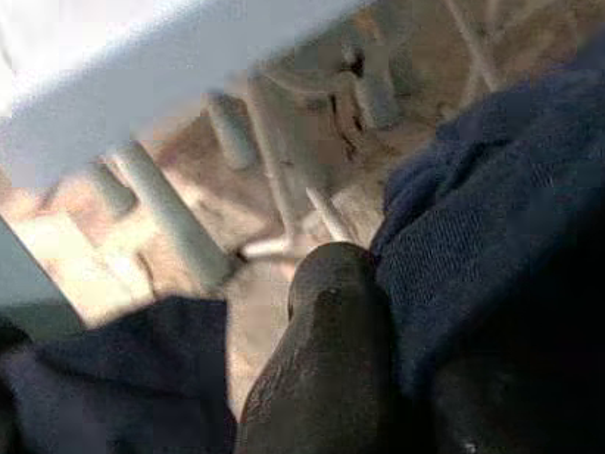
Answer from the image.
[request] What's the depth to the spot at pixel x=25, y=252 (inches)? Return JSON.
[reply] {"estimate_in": 19.3}
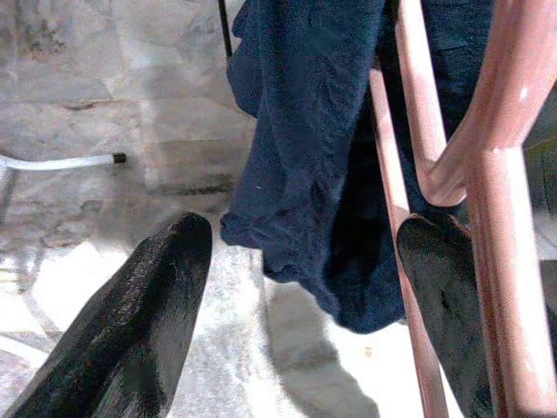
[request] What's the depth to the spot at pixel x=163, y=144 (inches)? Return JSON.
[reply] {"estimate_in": 34.1}
